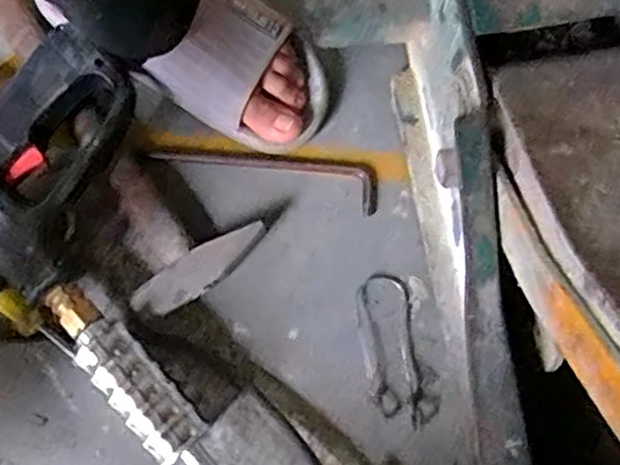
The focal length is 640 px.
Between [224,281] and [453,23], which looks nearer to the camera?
[453,23]

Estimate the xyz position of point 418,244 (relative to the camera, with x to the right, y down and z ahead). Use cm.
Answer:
(8.4, 0.9, 49.9)

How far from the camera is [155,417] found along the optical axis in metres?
0.474

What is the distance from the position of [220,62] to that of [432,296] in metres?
0.236

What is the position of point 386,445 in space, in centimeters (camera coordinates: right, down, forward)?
(5.6, 15.6, 47.2)

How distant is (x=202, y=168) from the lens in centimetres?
51.4

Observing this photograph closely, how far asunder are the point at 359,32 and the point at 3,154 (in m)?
0.268

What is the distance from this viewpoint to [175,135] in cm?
52.2

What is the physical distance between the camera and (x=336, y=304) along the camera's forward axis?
502 mm

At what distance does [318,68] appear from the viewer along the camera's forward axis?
0.507 metres

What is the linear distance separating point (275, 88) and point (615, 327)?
11.69 inches

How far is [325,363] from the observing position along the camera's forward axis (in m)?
0.493

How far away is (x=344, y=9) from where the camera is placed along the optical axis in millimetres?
444

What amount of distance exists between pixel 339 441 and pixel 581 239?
0.795 feet

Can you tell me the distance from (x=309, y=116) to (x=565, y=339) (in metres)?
0.263

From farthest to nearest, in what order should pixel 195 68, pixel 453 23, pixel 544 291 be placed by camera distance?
pixel 195 68, pixel 453 23, pixel 544 291

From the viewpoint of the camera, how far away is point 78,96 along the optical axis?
50.2 centimetres

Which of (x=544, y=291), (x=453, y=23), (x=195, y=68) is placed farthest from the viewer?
(x=195, y=68)

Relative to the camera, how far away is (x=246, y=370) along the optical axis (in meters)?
0.490

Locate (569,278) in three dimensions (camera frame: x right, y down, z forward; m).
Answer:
(0.137, 0.025, 0.341)

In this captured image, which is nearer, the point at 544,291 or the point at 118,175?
the point at 544,291

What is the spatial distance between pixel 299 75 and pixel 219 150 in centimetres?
8.7
